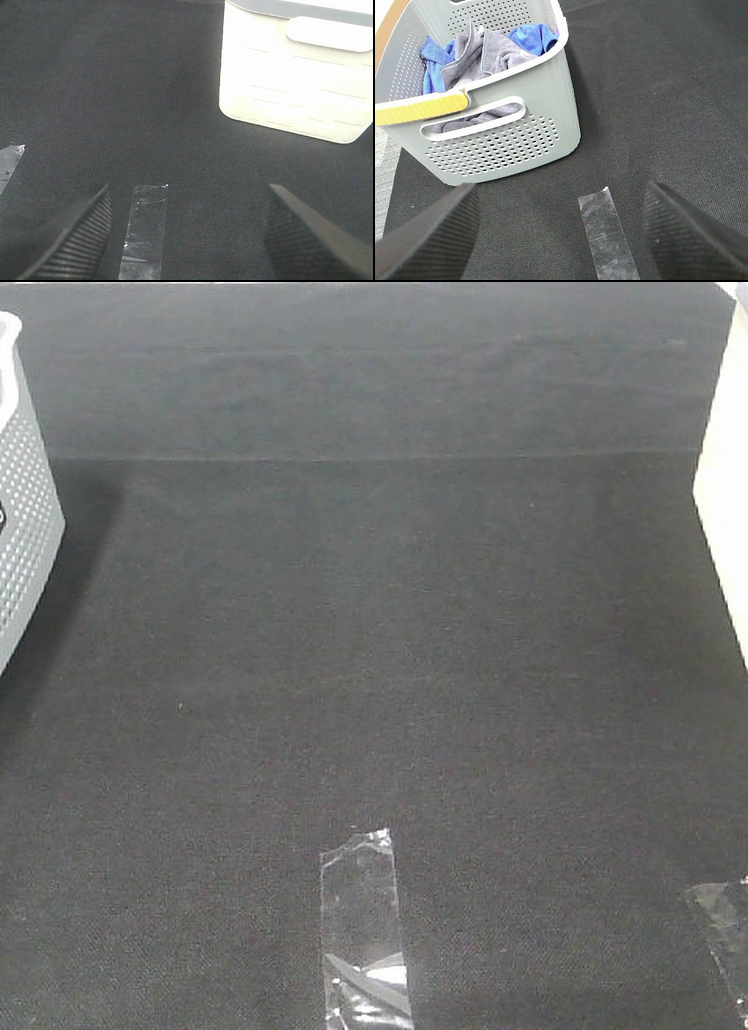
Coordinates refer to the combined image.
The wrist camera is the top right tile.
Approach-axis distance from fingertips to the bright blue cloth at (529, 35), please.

43.6 centimeters

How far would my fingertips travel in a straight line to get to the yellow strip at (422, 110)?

23.1 centimeters

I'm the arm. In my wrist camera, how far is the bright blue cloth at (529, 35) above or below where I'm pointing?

up 4.3 centimeters

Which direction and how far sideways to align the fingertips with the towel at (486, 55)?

left 11.3 centimeters

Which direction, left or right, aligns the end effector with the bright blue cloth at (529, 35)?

left

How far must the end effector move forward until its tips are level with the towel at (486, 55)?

37.4 centimeters

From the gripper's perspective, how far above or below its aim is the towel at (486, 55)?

up 1.5 centimeters

